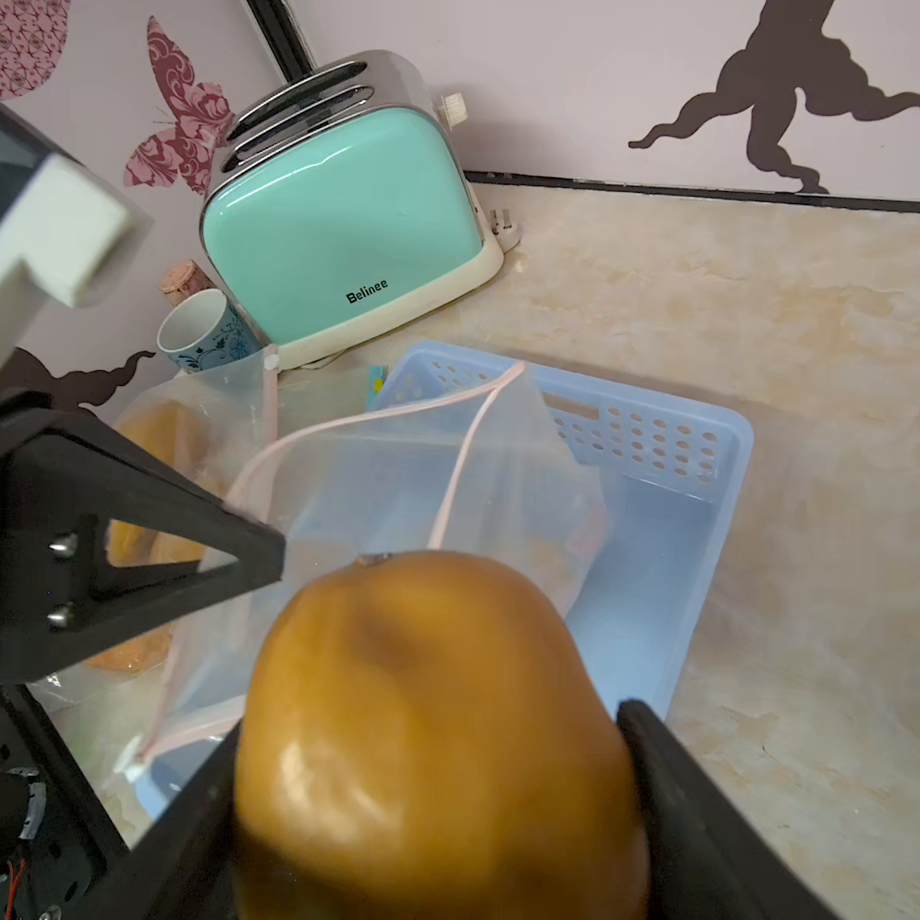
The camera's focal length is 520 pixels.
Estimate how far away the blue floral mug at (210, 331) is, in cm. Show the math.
Actual span ~ 7.4 cm
Endpoints: (172, 359), (238, 313)
Apparent span = sqrt((238 - 172)**2 + (359 - 313)**2) = 80 px
Distance = focal length * actual span / apparent span = 520 * 7.4 / 80 = 48.1 cm
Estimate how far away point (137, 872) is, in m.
0.061
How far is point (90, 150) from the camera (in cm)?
57.2
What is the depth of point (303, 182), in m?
0.436
